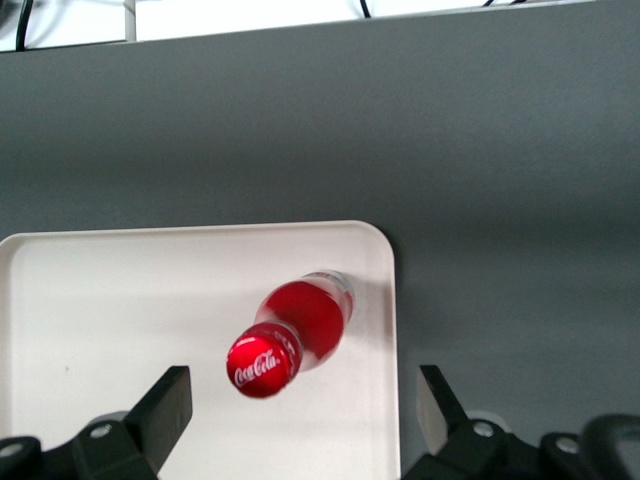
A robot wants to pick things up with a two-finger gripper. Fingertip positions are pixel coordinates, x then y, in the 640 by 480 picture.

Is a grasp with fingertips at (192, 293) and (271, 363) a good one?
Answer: No

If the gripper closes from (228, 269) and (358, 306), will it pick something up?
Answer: No

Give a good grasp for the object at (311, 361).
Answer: [[249, 298], [326, 373]]

